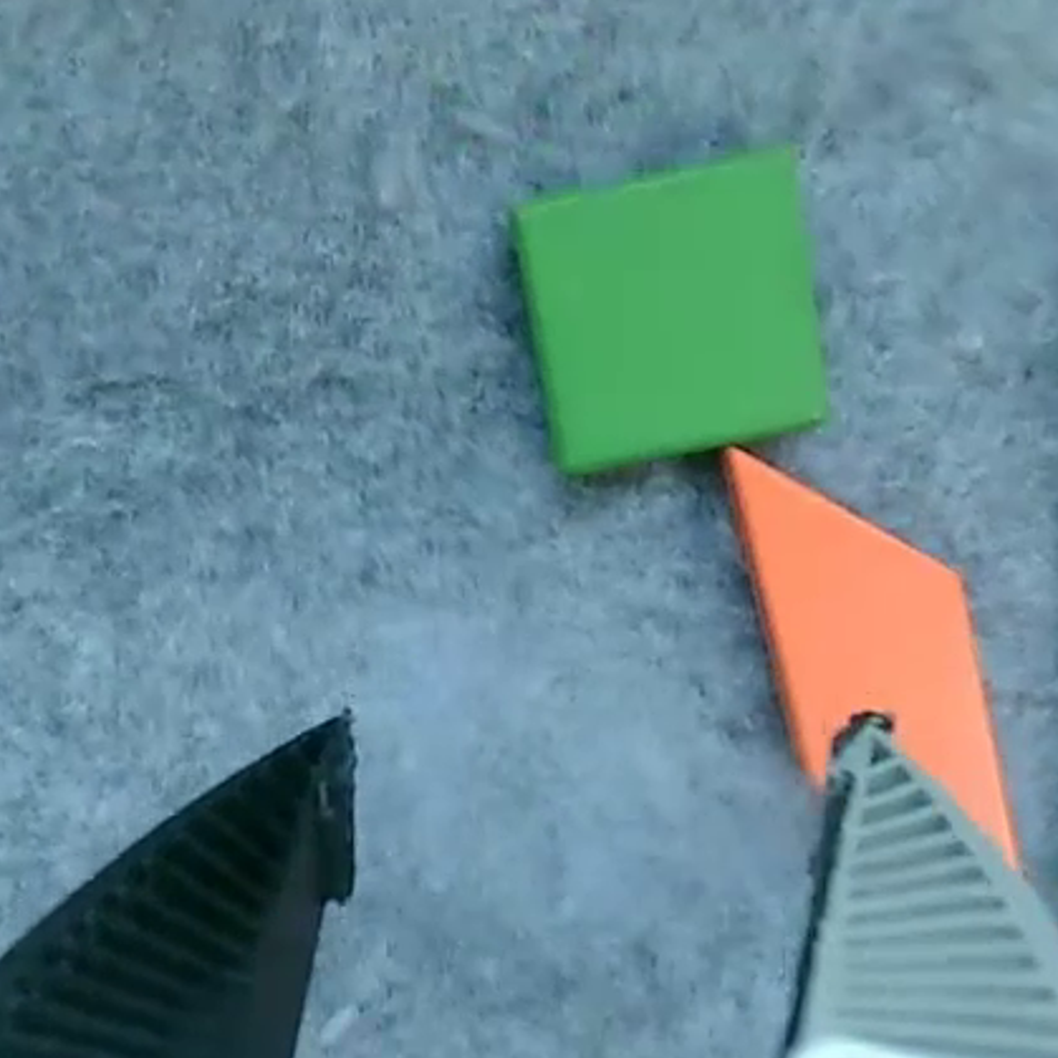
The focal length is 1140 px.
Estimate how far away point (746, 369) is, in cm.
14.1
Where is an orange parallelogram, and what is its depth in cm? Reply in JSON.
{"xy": [867, 622], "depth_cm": 14.6}
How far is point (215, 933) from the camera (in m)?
0.10
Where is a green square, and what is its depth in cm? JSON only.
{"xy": [670, 284], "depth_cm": 13.9}
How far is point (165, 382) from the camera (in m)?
0.16
